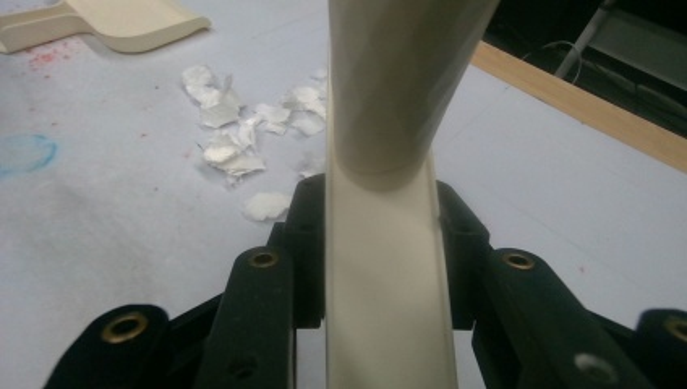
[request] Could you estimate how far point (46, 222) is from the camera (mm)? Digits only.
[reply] 228
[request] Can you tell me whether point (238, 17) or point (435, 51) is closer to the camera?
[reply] point (435, 51)
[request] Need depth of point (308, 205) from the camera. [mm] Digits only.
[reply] 92
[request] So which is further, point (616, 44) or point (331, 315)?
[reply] point (616, 44)
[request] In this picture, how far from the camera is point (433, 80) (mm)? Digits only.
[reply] 65
